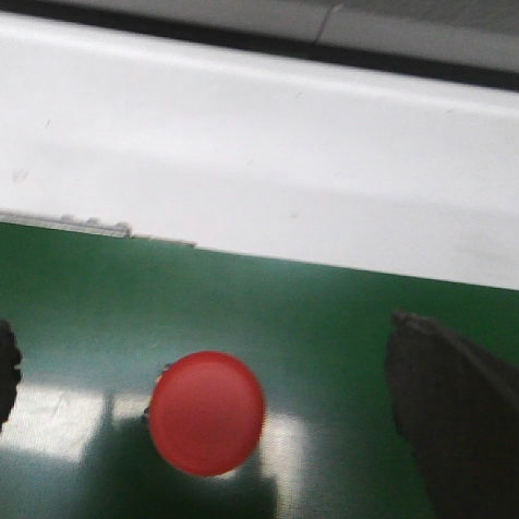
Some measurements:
Determine whether the red button at (206, 407) is narrower than 1 inch. Reply YES or NO.
NO.
